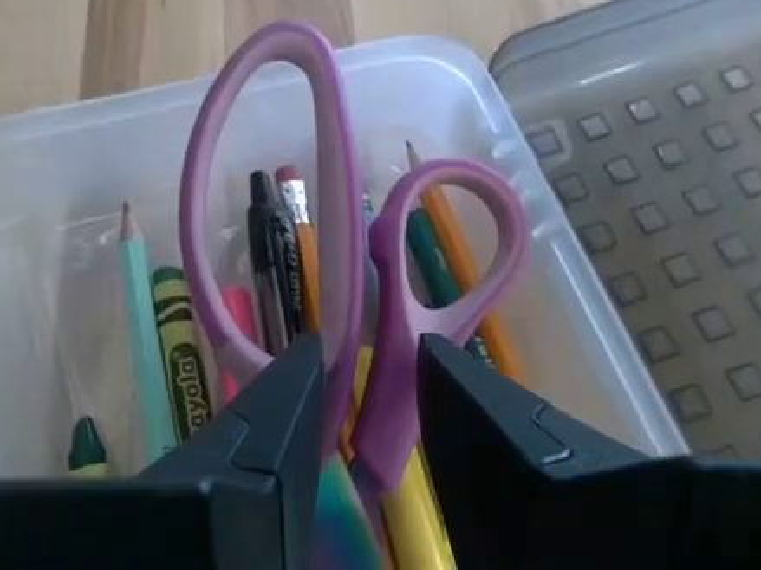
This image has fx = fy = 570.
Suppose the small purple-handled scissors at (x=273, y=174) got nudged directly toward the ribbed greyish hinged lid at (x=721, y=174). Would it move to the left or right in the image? Right.
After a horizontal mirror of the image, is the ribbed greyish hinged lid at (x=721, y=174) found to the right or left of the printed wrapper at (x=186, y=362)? Left.
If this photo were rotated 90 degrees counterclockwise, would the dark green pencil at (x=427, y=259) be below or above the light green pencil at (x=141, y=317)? Above.
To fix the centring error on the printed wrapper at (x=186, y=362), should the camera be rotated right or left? Left.
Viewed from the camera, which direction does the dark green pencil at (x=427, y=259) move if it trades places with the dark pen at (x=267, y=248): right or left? Left.
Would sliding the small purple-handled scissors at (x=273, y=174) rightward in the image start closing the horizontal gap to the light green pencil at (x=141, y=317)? No.
